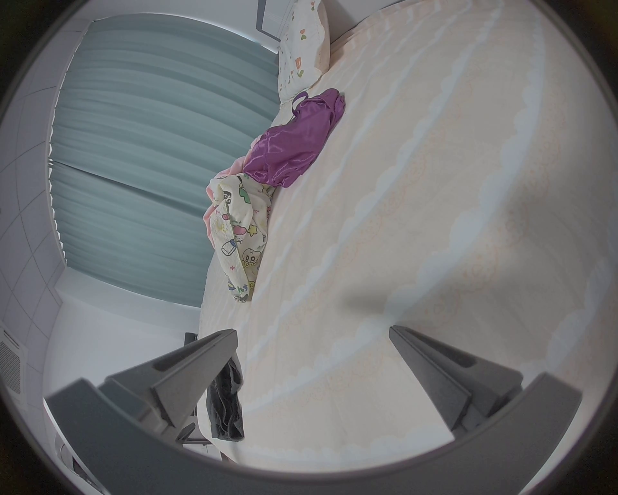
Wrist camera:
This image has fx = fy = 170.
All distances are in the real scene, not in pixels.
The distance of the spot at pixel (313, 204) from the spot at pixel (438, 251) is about 0.157 meters.
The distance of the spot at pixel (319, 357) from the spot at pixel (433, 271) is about 0.113 meters.
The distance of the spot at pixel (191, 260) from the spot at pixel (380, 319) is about 2.329 meters.
